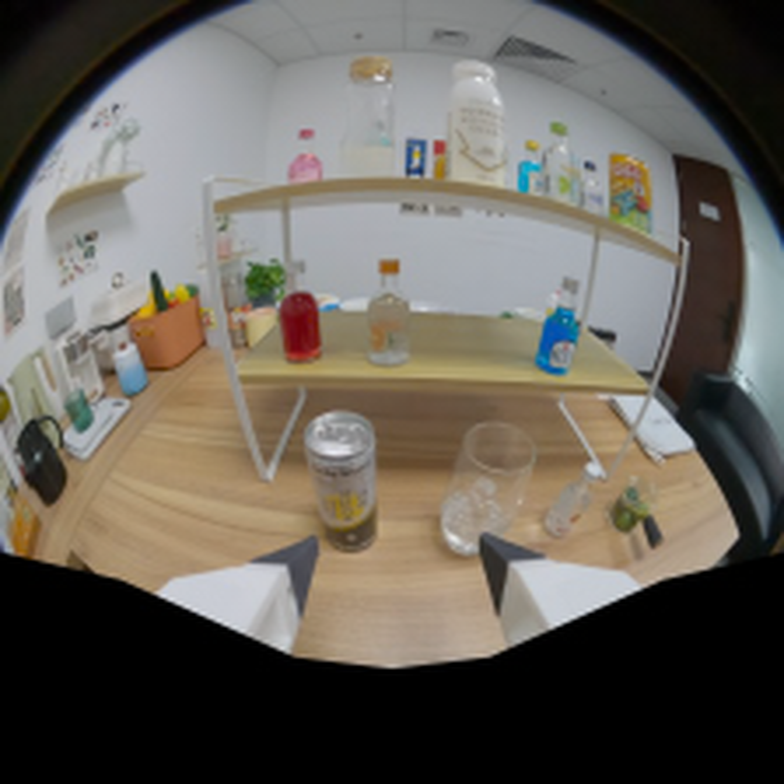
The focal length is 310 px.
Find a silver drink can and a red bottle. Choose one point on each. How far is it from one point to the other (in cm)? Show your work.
Silver drink can: pixel (344, 481), depth ≈ 22.1 cm
Red bottle: pixel (302, 327), depth ≈ 27.2 cm
Gap across the image ≈ 13.6 cm
Depth gap = 27.2 - 22.1 = 5.1 cm
Total distance = sqrt(gap across the image^2 + depth gap^2) = sqrt(13.6^2 + 5.1^2) = 14.5 cm
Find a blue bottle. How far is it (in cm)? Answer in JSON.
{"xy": [558, 334], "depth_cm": 26.3}
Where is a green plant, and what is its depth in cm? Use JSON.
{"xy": [264, 281], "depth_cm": 129.1}
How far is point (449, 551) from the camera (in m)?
0.288
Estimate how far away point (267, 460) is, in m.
0.395
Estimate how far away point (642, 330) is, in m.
2.029
